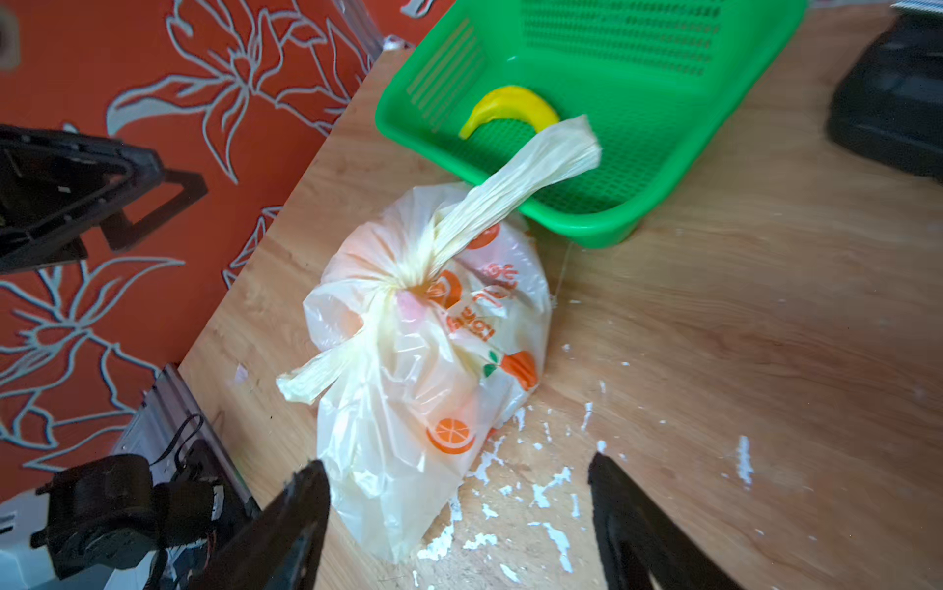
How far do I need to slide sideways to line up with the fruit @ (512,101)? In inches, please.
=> It comes to 2.8 in right.
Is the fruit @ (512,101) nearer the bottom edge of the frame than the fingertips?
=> No.
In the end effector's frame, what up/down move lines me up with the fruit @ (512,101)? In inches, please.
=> Move 3.7 in up.
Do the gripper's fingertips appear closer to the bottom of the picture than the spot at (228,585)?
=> No.
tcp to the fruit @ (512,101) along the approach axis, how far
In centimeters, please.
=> Around 40.4 cm to go.
